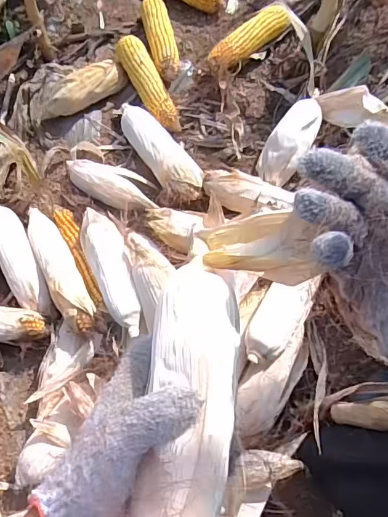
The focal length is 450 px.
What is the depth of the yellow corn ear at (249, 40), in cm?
90.7
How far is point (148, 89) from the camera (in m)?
0.861
